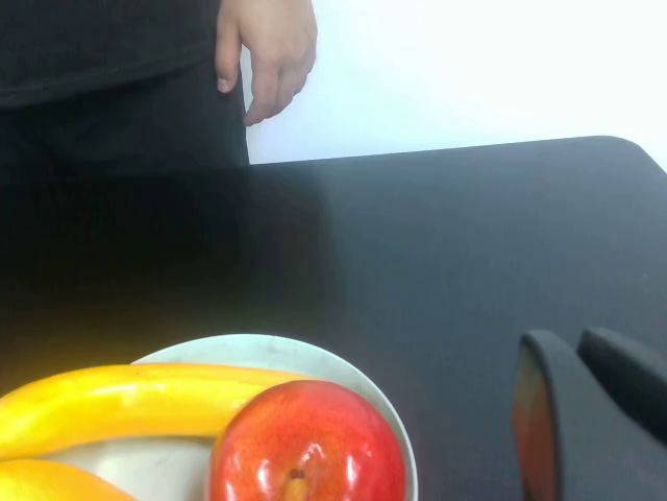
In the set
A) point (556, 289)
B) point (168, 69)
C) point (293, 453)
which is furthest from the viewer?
point (168, 69)

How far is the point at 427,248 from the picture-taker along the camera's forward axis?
480mm

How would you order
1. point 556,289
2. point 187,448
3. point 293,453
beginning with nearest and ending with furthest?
point 293,453 → point 187,448 → point 556,289

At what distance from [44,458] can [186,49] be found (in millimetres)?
353

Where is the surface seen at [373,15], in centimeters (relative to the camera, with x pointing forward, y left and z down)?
(58.7, -3.9, -23.0)

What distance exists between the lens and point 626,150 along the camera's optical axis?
0.594 meters

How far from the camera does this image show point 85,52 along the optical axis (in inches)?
19.72

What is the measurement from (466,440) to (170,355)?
0.175 metres

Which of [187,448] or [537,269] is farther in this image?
[537,269]

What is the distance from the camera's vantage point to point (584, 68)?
2.018 ft

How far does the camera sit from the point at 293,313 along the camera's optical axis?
426 mm

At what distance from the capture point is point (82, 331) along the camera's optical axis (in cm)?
42.1

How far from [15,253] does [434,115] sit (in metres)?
0.406

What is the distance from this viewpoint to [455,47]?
23.77 inches

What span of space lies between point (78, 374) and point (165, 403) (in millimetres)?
44

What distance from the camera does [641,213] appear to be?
0.507m

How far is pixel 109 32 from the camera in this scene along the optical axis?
1.627 ft

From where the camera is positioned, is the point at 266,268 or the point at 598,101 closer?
the point at 266,268

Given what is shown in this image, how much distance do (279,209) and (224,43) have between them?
14.0cm

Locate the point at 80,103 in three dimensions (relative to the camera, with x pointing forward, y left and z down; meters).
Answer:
(0.552, 0.217, -0.139)

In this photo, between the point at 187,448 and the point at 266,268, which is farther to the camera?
the point at 266,268

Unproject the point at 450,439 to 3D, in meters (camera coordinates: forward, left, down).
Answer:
(0.337, -0.063, 0.093)

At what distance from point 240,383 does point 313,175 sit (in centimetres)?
30.0
